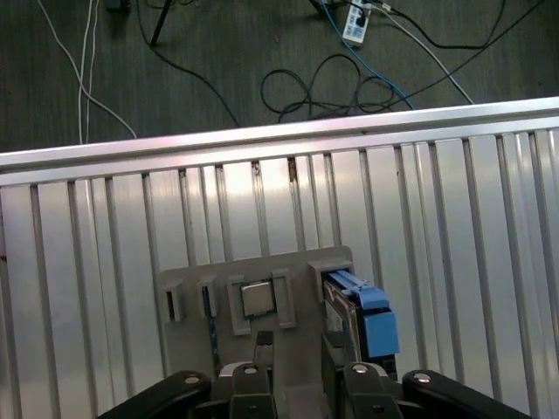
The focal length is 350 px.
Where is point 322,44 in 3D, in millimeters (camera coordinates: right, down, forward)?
(164, -611, 1248)

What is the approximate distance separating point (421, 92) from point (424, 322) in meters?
1.109

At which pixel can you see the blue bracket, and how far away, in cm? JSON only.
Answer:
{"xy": [366, 307], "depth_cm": 21.6}

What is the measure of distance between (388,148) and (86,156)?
0.331 metres

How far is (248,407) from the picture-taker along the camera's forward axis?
0.092 metres

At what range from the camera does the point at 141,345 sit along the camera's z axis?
370mm

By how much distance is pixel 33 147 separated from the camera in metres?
1.203

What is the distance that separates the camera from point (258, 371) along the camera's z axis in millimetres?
114

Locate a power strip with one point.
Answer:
(357, 11)

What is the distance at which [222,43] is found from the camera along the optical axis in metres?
1.231

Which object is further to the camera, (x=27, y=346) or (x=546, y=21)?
(x=546, y=21)

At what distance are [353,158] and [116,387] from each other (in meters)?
0.356

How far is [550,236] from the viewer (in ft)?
1.283

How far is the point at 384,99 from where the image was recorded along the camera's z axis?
1.257 m

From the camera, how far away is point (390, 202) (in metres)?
0.386

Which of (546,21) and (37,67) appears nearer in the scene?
(37,67)

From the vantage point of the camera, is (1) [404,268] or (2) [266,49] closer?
(1) [404,268]

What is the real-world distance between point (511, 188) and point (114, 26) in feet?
4.407

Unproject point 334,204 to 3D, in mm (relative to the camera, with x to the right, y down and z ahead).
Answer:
(64, -10, 386)
